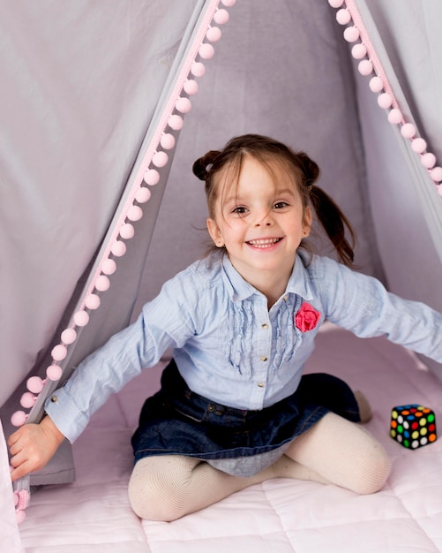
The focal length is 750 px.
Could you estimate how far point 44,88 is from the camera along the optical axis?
1250mm

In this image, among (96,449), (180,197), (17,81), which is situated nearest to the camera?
(17,81)

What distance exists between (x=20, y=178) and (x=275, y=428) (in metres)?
0.69

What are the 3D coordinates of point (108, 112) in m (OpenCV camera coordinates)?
(-0.20, -0.28, 1.30)

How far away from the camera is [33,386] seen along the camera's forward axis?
135cm

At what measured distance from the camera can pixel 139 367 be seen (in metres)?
1.43

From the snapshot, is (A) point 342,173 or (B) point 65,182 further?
(A) point 342,173

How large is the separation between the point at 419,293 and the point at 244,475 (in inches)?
27.4

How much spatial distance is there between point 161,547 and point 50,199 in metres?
0.63

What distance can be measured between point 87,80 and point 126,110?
3.3 inches

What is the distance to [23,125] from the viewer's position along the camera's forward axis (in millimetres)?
1252

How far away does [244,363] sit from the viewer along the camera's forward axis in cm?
146

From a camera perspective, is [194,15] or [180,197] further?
[180,197]

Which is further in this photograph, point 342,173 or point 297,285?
point 342,173

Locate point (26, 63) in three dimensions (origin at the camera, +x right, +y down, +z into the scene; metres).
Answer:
(-0.32, -0.35, 1.23)

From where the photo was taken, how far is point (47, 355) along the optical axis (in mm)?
1444

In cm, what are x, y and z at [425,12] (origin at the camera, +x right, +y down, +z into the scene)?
(35, -45, 129)

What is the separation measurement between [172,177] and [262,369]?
649mm

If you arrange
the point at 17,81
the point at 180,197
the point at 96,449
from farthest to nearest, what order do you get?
the point at 180,197
the point at 96,449
the point at 17,81

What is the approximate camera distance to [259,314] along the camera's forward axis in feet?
4.72

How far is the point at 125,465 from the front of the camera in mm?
1561

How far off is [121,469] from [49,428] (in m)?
0.24

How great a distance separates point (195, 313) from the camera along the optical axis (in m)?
1.44
